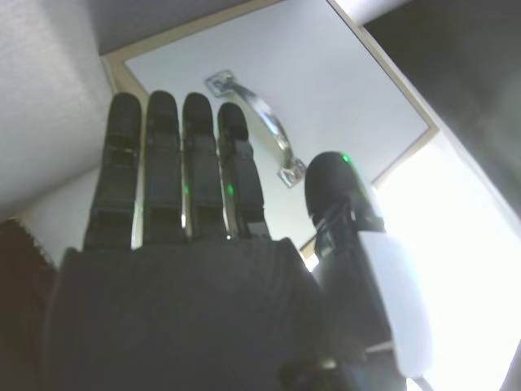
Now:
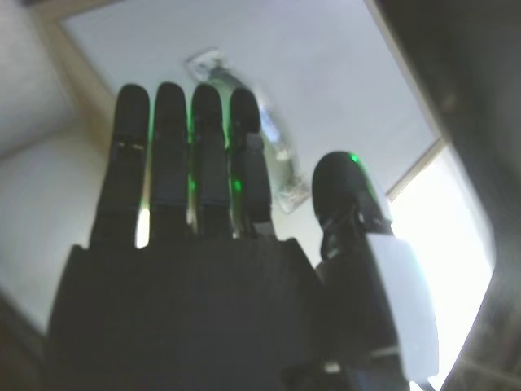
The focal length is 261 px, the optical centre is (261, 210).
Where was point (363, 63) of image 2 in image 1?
[350, 72]
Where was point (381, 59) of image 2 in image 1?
[367, 67]
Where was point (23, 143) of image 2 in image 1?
[89, 162]
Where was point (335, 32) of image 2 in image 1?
[324, 51]
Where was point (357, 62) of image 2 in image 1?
[345, 71]
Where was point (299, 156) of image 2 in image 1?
[298, 144]
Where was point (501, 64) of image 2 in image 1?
[506, 68]
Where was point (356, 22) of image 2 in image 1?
[342, 42]
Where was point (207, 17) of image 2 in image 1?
[222, 50]
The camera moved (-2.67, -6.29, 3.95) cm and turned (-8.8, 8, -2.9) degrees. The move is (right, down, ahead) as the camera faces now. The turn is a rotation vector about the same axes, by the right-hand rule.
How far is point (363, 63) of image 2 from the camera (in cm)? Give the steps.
Same point in image 1: (350, 72)
Lens distortion: small
Corrected for the turn = (350, 72) rotated by (8.8, -8, 2.9) degrees = (326, 27)
Parallax in x = 326 - 363 = -37 px
Pixels from centre = 326 - 261 = 65 px
Depth = (focal length * move right - pixels from centre * move ahead) / parallax = (261 * (-2.67) - 65 * 3.95) / (-37) = (-696.87 - 256.75) / (-37) = -953.62 / (-37) = 25.8 cm
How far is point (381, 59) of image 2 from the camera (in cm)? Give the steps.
Same point in image 1: (367, 67)
Lens distortion: small
Corrected for the turn = (367, 67) rotated by (8.8, -8, 2.9) degrees = (343, 24)
Parallax in x = 343 - 381 = -38 px
Pixels from centre = 343 - 261 = 82 px
Depth = (focal length * move right - pixels from centre * move ahead) / parallax = (261 * (-2.67) - 82 * 3.95) / (-38) = (-696.87 - 323.9) / (-38) = -1020.77 / (-38) = 26.9 cm
